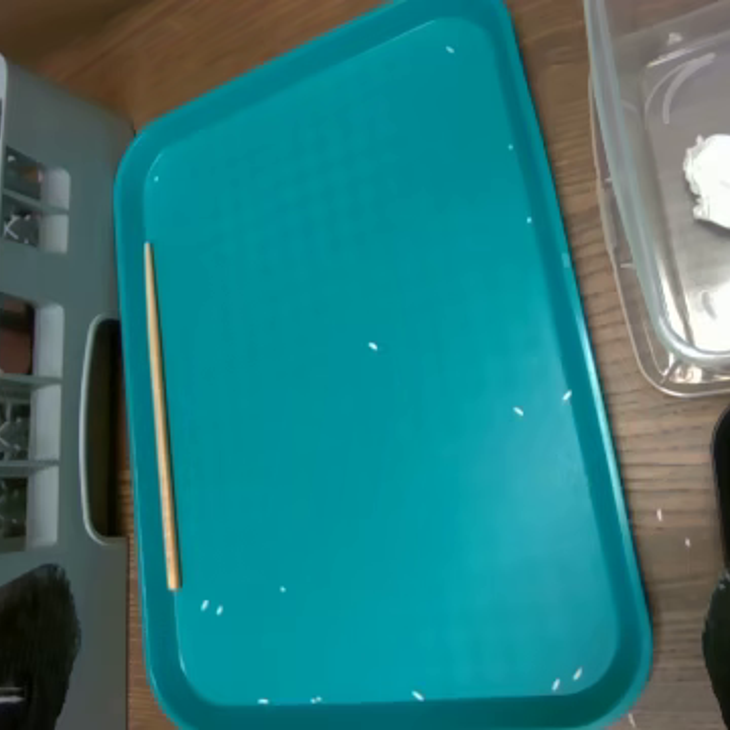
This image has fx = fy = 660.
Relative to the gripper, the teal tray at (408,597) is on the right.
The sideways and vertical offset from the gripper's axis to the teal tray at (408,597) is 10 millimetres right and 193 millimetres down.
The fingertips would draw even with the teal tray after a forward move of 200 millimetres.
